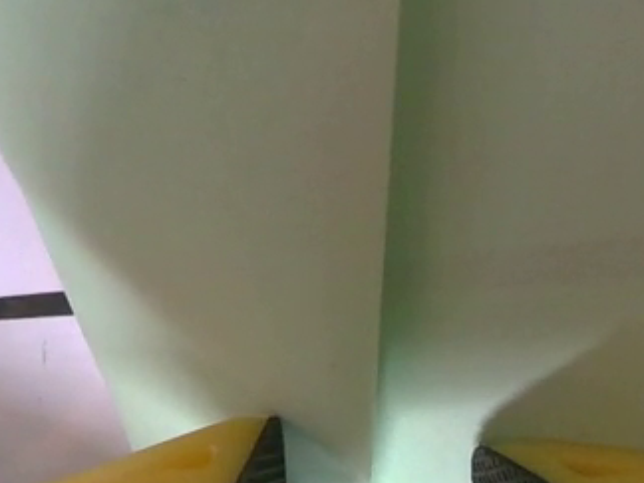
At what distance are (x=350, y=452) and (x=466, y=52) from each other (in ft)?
0.17

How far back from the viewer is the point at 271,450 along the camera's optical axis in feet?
0.30

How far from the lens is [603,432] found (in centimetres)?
8.0

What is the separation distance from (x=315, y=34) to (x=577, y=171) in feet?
0.09

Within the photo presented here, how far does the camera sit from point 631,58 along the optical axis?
0.196ft

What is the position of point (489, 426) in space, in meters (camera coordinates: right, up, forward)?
(0.018, -0.020, 0.085)

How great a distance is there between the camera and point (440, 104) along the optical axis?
0.229 feet

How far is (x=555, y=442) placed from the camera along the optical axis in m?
0.08

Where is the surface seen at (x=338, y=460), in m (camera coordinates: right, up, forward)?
(0.002, -0.026, 0.098)

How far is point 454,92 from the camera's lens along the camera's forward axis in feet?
0.23

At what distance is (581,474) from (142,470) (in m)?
0.04

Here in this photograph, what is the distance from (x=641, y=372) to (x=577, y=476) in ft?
0.04

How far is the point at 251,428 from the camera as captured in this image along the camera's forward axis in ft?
0.29

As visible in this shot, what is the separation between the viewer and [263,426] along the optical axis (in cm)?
8.8

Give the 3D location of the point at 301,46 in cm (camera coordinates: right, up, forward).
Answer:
(-0.2, 1.8, 7.2)

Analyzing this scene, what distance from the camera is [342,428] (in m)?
0.10

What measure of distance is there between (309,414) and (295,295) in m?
0.02
